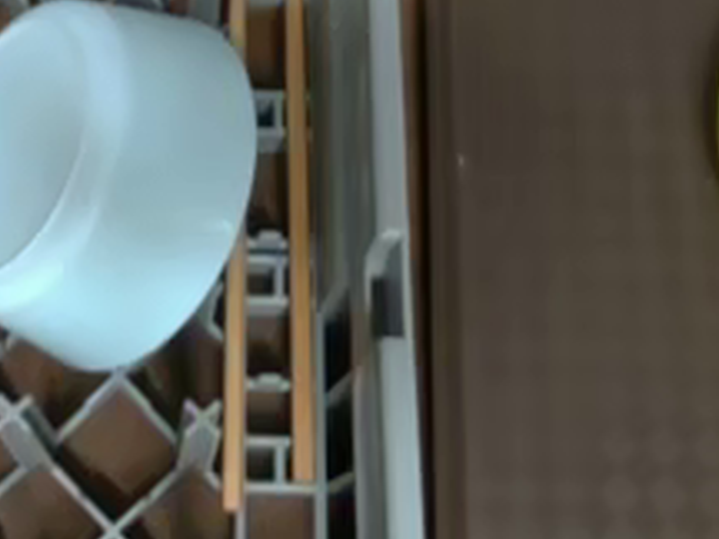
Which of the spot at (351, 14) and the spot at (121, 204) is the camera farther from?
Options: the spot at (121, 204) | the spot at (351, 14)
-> the spot at (351, 14)
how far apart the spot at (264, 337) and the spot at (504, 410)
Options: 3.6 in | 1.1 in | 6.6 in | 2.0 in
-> 3.6 in
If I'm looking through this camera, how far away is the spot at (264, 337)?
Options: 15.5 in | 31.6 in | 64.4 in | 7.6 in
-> 15.5 in
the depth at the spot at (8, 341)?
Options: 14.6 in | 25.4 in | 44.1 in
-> 14.6 in
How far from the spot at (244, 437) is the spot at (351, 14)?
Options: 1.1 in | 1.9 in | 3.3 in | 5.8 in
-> 5.8 in
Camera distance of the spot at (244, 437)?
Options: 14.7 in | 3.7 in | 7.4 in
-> 14.7 in
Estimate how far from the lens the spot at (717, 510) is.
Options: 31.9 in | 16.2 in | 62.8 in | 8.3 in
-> 16.2 in
